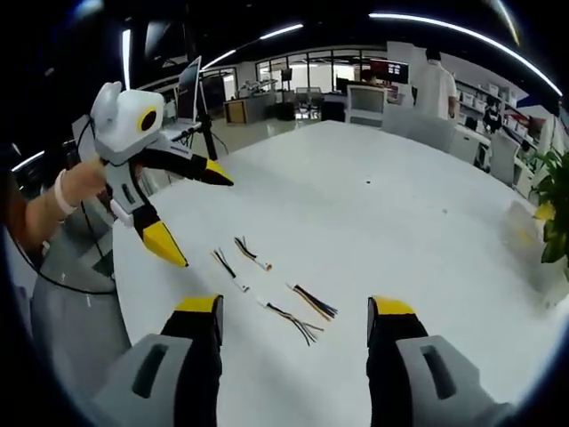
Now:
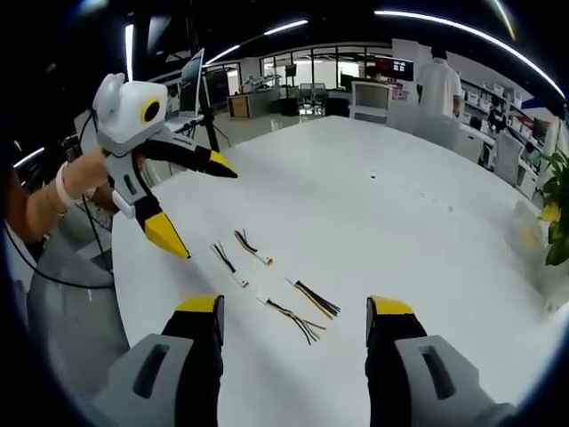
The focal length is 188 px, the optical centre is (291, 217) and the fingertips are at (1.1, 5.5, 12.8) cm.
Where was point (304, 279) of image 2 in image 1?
[302, 283]
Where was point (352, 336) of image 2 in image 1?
[351, 337]
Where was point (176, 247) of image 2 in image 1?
[174, 256]
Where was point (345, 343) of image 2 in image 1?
[343, 344]
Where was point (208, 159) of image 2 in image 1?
[204, 168]
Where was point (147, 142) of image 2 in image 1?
[144, 151]
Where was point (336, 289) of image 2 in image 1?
[333, 291]
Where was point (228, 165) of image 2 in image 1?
[224, 174]
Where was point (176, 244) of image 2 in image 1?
[174, 252]
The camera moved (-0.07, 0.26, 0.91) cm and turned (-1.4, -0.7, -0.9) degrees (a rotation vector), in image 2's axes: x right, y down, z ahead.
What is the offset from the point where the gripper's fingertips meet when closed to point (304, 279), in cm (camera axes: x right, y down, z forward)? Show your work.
Match in image 1: (302, 283)
Lens distortion: small
Without the rotation = (302, 283) rotated by (1.4, 0.7, 0.9) degrees = (303, 278)
Disparity in x = 303 - 304 = -1 px, too small to triangulate
Depth by eye ~ 23.8 cm
Right of the camera ~ 1.7 cm
Down from the camera ~ 8.3 cm
From the fingertips = (right, down, depth) - fingertips = (1.7, 8.3, 23.8) - (1.1, 5.5, 12.8) = (0.6, 2.8, 11.0) cm
Between the fingers? no
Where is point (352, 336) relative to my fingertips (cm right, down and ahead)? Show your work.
Match in image 1: (351, 337)
Lens distortion: too large to triangulate
Depth by eye ~ 17.4 cm
Right of the camera ~ 6.9 cm
Down from the camera ~ 13.6 cm
From the fingertips = (right, down, depth) - fingertips = (6.9, 13.6, 17.4) - (1.1, 5.5, 12.8) = (5.8, 8.1, 4.6) cm
Between the fingers? no
